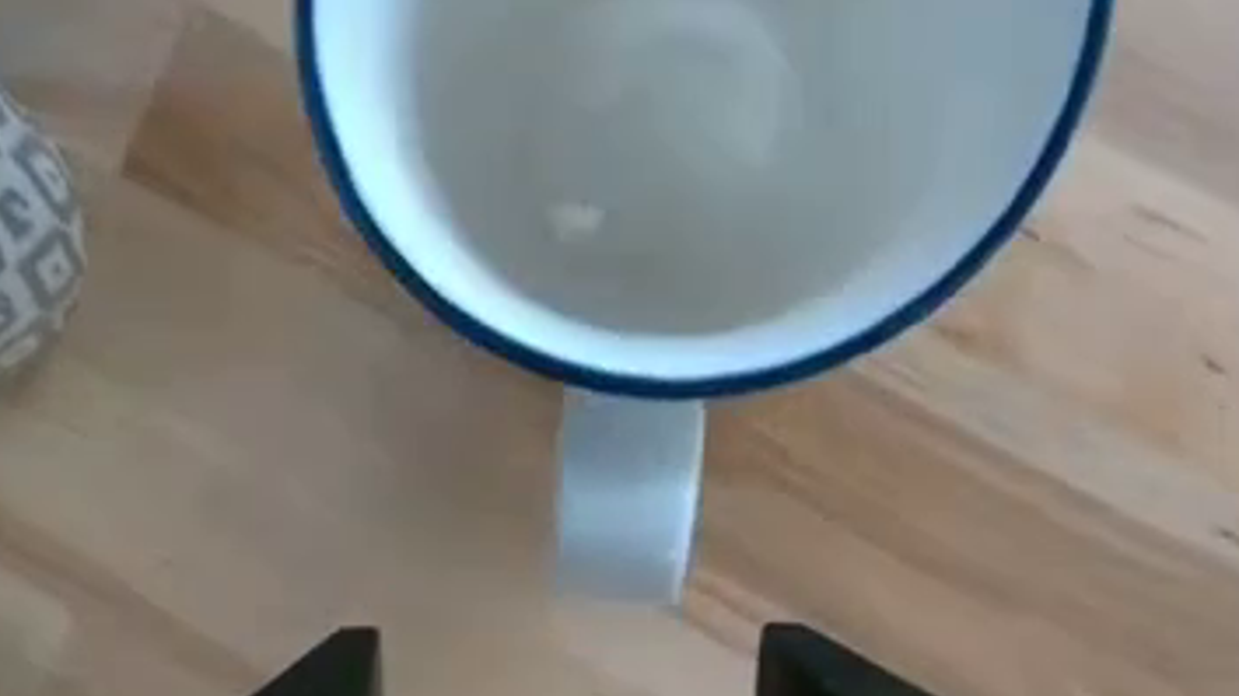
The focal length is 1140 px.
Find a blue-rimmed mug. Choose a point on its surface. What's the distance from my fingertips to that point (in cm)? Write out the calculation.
Where the fingertips would meet: at (581, 675), depth ≈ 10.9 cm
Blue-rimmed mug: at (694, 61), depth ≈ 20.3 cm
Ahead = object depth - fingertip depth = 20.3 - 10.9 = 9.4 cm
Right of the fingertips ≈ 2.9 cm
Down from the fingertips ≈ -9.4 cm
Straight-line distance = √(ahead² + right² + down²) = √(9.4² + 2.9² + (-9.4)²) = 13.6 cm
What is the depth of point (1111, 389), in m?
0.215
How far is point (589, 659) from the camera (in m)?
0.233
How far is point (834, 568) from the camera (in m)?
0.225
